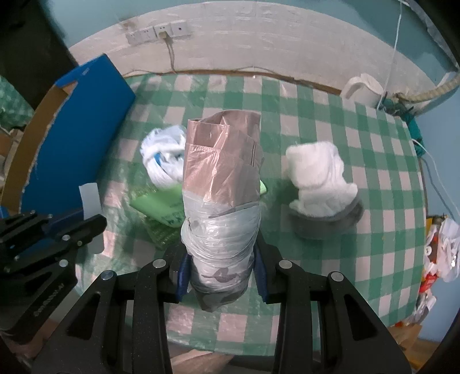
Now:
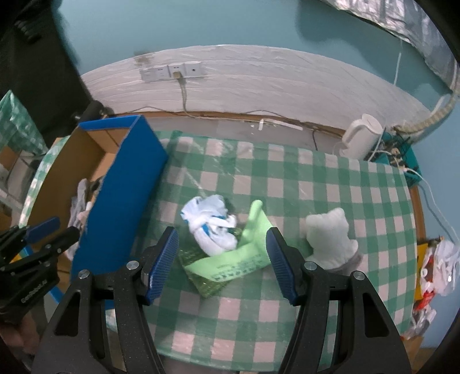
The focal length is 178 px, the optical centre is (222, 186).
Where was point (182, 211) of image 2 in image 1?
[141, 147]
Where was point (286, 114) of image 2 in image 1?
[279, 71]
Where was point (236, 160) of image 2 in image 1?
[207, 94]
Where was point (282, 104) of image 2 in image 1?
[274, 60]
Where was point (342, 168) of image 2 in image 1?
[334, 106]
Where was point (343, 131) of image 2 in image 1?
[341, 90]
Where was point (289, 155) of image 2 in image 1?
[269, 88]
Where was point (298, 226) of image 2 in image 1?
[279, 165]
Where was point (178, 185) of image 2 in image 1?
[142, 122]
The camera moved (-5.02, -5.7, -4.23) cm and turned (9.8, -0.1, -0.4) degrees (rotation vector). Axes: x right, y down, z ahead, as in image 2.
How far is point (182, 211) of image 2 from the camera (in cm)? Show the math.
In image 1: (141, 147)
Lens distortion: too large to triangulate
Depth by eye: about 27.9 cm
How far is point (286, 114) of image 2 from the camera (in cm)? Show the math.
In image 1: (279, 71)
Lens distortion: too large to triangulate
Depth by eye: about 81.0 cm
